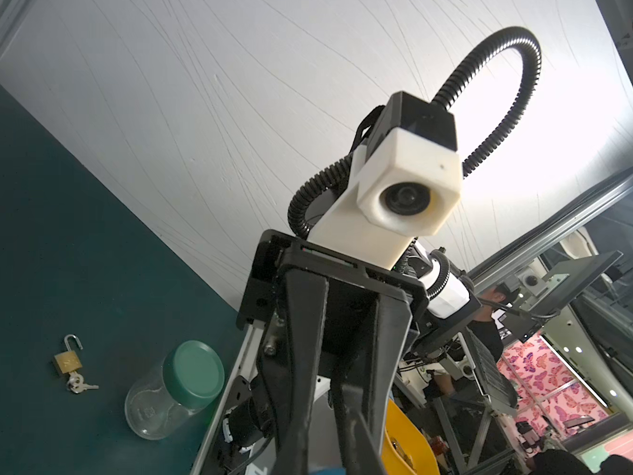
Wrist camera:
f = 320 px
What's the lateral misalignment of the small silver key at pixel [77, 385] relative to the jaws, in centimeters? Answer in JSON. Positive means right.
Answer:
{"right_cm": -30.7}
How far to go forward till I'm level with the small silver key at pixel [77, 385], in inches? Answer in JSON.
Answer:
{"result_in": 9.0}
